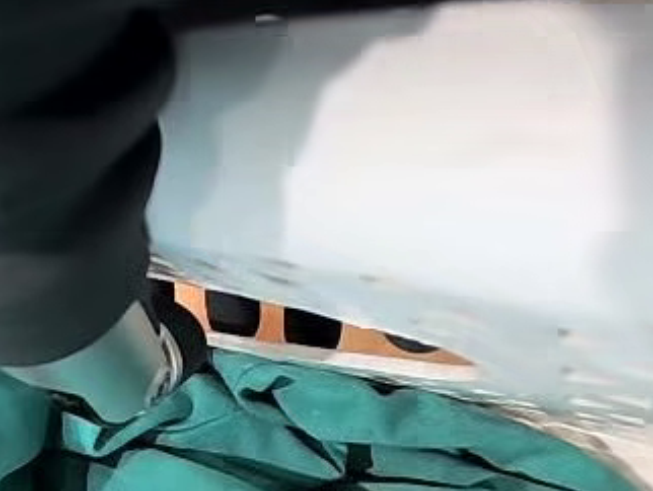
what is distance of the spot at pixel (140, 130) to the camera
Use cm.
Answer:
6.4 centimeters
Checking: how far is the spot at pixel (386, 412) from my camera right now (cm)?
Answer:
15.3 centimeters
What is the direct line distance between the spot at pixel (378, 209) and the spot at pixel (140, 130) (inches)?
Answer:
1.0 inches
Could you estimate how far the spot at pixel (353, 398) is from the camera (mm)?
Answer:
154 millimeters
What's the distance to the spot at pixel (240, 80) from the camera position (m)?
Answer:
0.071 meters
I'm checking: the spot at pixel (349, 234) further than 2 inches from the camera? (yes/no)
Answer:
yes
